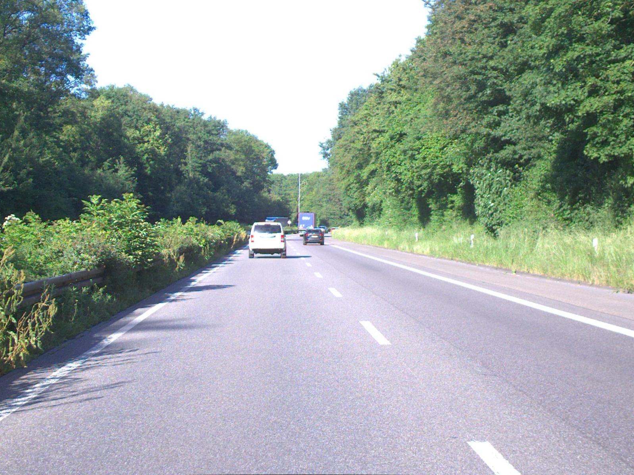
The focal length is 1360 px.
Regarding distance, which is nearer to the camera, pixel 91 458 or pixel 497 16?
pixel 91 458

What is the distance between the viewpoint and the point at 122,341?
60.7 feet

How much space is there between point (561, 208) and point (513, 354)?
42955mm

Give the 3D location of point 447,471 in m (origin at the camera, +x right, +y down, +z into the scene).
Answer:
(0.84, 1.51, 8.83)

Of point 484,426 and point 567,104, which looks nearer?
point 484,426

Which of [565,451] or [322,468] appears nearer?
[322,468]

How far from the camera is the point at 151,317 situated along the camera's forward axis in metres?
23.4

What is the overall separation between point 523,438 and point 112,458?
3108 millimetres

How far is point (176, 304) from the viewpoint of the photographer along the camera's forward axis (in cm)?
2753

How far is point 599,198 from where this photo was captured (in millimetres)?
51627

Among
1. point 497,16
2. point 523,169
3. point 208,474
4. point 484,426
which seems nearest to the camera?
point 208,474

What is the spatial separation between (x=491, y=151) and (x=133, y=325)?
46677 millimetres

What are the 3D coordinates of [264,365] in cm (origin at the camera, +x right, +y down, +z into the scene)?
(-59, 145, 1542)

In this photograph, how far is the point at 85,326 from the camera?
18267 mm

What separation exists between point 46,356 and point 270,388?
3.53 metres

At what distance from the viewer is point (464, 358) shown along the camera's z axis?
16313 mm

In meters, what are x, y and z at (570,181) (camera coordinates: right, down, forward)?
(9.80, -2.18, 52.82)

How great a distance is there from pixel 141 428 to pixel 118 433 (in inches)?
8.2

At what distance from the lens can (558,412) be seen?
11813 mm

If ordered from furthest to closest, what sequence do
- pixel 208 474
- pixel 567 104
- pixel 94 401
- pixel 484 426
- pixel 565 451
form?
pixel 567 104
pixel 94 401
pixel 484 426
pixel 565 451
pixel 208 474

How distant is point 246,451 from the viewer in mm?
9518

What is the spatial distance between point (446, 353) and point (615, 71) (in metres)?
27.1

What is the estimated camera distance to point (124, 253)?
25.1 meters
